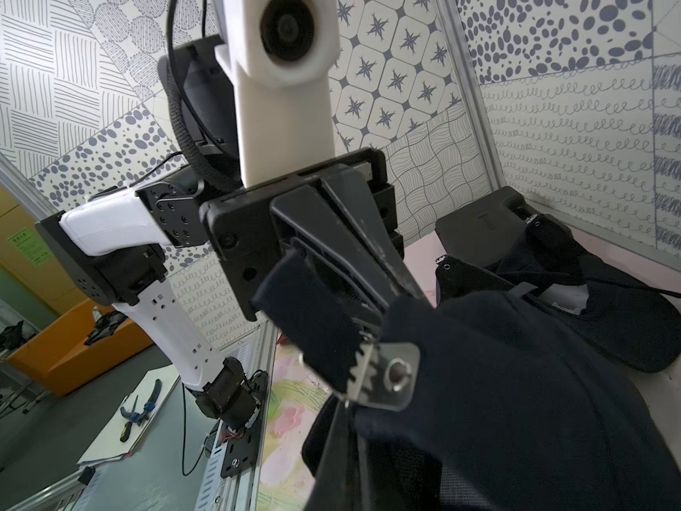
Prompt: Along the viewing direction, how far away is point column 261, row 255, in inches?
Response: about 5.5in

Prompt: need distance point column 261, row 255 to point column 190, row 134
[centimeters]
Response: about 12.4cm

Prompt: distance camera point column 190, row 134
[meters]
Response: about 0.206m

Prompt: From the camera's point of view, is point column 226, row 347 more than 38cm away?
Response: yes

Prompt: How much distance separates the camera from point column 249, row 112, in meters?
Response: about 0.118m

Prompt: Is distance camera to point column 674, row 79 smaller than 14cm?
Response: no

